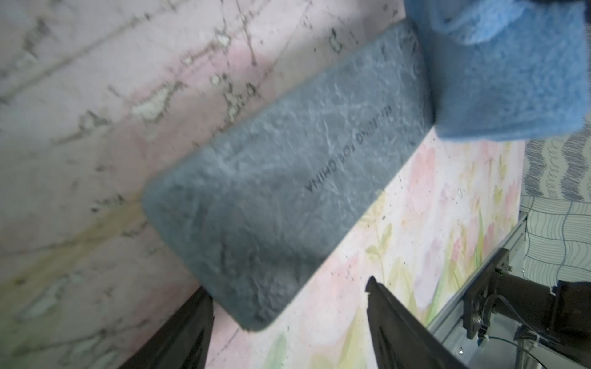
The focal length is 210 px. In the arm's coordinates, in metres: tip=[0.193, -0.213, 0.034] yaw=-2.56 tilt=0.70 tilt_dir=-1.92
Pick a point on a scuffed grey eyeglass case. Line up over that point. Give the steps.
Scuffed grey eyeglass case: at (257, 205)
Where the gripper would land: (267, 274)
Error right in the image ≈ -0.021 m
Error up in the image ≈ 0.043 m
Image right, in the arm's axes = (cos(yaw), sin(yaw)) = (cos(-2.56), sin(-2.56)) = (-0.836, -0.549)
Image up, in the arm's axes = (-sin(yaw), cos(yaw)) = (0.549, -0.836)
Move = error right × image right + error up × image up = -0.021 × (-0.836, -0.549) + 0.043 × (0.549, -0.836) = (0.041, -0.024) m
New position = tip + move = (0.193, -0.213) + (0.041, -0.024) = (0.234, -0.237) m
Distance to move = √(0.041² + (-0.024)²) = 0.048 m
Lined up to begin with (within 0.02 m)? 0.048 ≥ 0.02, so no
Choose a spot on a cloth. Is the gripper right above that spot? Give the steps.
Cloth: at (505, 50)
Where the gripper would land: (267, 274)
Error right in the image ≈ 0.084 m
Error up in the image ≈ 0.105 m
Image right, in the arm's axes = (cos(yaw), sin(yaw)) = (cos(-2.56), sin(-2.56)) = (-0.836, -0.549)
Image up, in the arm's axes = (-sin(yaw), cos(yaw)) = (0.549, -0.836)
Move = error right × image right + error up × image up = 0.084 × (-0.836, -0.549) + 0.105 × (0.549, -0.836) = (-0.013, -0.134) m
New position = tip + move = (0.193, -0.213) + (-0.013, -0.134) = (0.180, -0.347) m
Distance to move = √((-0.013)² + (-0.134)²) = 0.135 m
Lined up (within 0.02 m)? 0.135 ≥ 0.02, so no
